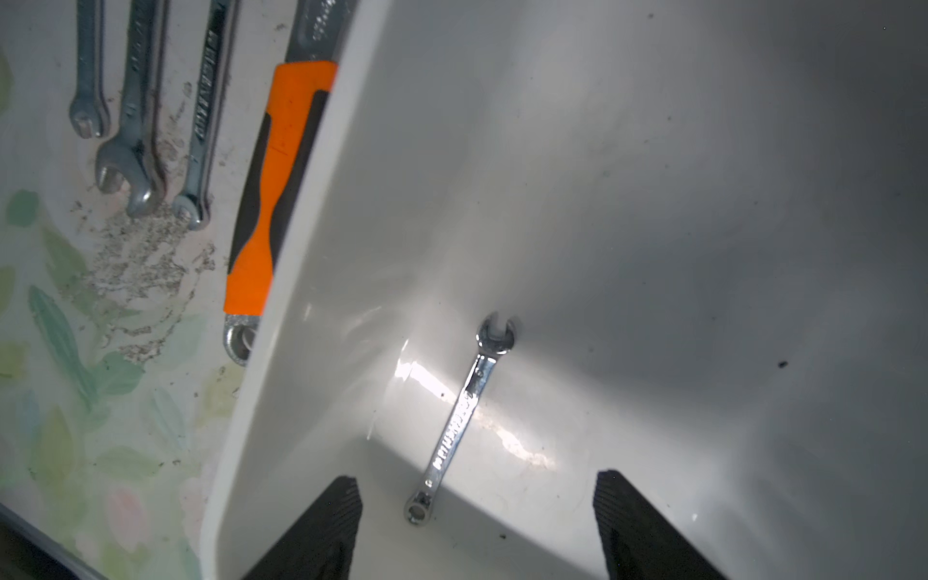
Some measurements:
Give the distance from the end effector fingertips to the small wrench at (88, 113).
=> About 0.220 m
tcp to the shorter open-ended wrench at (494, 345) along the approach axis, how far
=> About 0.044 m
What offset, measured in the gripper's frame, separates the fingertips from the large silver open-end wrench at (127, 162)?
=> Left: 0.153 m, then up: 0.073 m, then forward: 0.091 m
In the image from the wrist camera, what shift lines the gripper up on the shorter open-ended wrench at (494, 345)?
=> Right: 0.011 m, then up: 0.015 m
